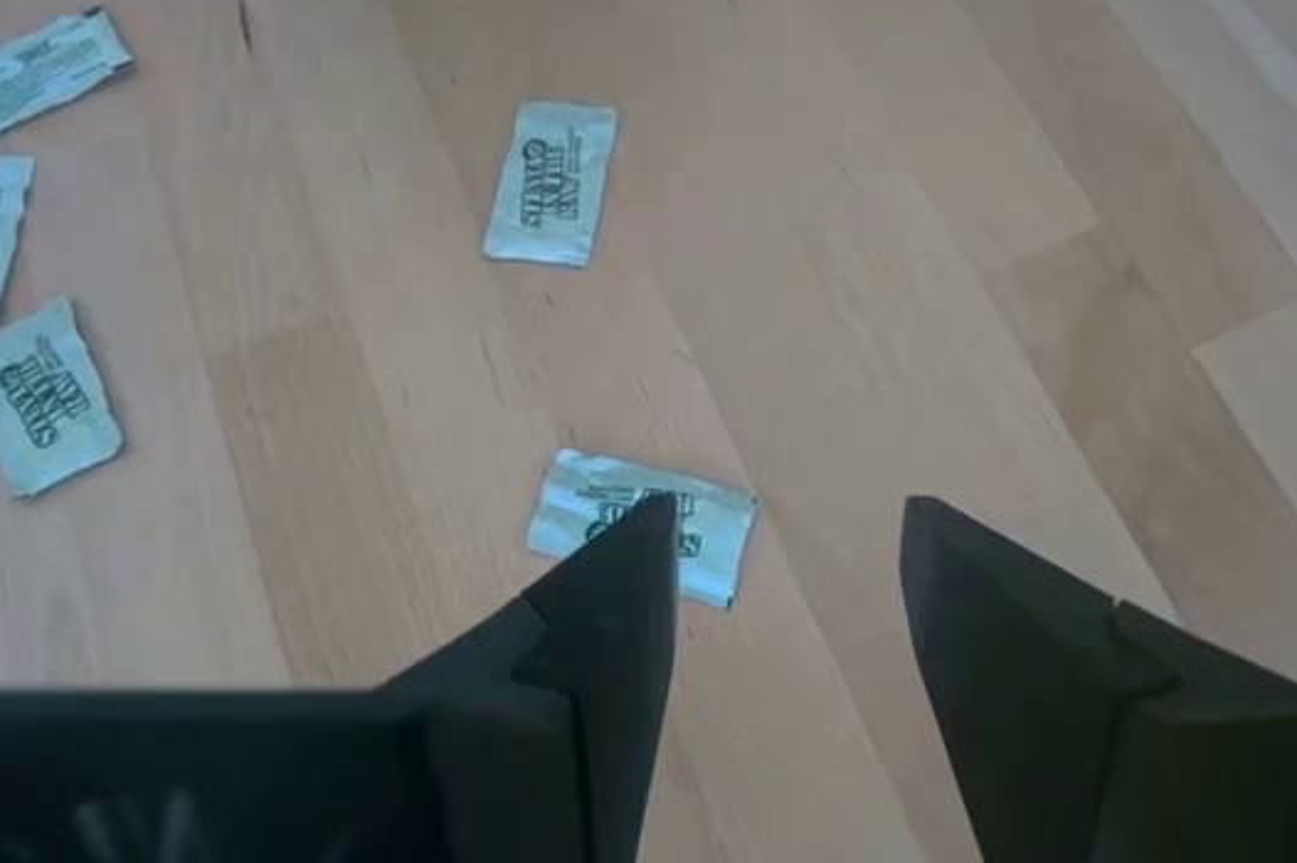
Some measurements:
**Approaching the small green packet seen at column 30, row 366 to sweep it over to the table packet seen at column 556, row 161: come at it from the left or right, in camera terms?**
left

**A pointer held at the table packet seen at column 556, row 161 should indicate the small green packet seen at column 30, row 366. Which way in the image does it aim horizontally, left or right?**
left

